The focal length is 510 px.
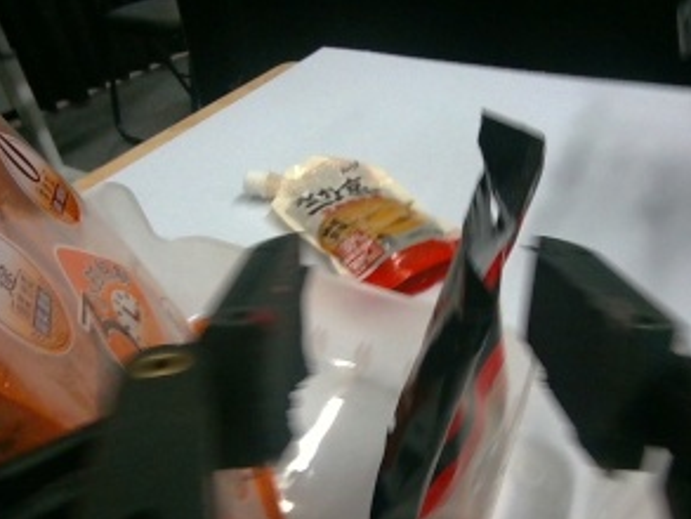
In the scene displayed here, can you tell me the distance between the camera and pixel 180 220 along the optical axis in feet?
1.243

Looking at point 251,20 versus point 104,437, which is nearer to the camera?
point 104,437

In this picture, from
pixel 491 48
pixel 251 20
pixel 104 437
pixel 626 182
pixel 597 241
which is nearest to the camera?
pixel 104 437

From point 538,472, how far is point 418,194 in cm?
23.0

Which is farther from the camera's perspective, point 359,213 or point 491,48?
point 491,48

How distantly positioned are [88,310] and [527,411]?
18.9 centimetres

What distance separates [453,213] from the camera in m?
0.369

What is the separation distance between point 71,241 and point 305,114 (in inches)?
15.36

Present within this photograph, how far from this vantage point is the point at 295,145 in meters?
0.468

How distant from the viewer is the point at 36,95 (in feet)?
6.864

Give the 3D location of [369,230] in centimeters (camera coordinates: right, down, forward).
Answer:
(1.5, -1.9, 32.1)

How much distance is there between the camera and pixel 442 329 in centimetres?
9.8

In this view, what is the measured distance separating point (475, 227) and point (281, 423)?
4.8 centimetres

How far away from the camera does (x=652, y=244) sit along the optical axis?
1.084 feet

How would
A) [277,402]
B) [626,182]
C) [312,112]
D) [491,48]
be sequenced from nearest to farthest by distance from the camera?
[277,402]
[626,182]
[312,112]
[491,48]

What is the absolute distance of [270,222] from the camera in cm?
36.9

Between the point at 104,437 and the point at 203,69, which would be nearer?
the point at 104,437

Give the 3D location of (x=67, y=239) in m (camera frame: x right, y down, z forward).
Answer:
(-0.084, -0.006, 0.159)

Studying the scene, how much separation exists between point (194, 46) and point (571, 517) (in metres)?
1.545

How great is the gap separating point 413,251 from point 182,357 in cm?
23.9

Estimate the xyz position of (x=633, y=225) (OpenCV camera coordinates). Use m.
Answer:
(0.201, -0.024, 0.347)

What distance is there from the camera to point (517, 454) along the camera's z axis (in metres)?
0.217

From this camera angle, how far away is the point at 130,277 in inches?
7.49
